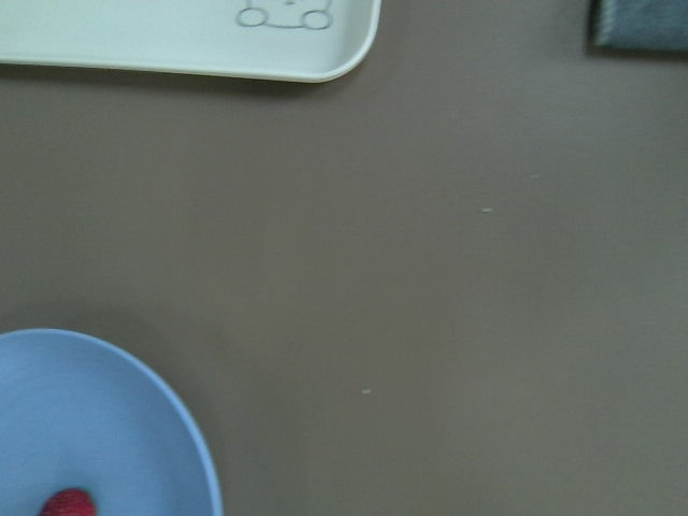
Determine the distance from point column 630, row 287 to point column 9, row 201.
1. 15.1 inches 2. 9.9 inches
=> 1.
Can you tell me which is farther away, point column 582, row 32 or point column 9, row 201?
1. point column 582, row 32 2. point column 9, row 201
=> 2.
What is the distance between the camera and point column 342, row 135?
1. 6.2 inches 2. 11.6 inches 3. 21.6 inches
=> 2.
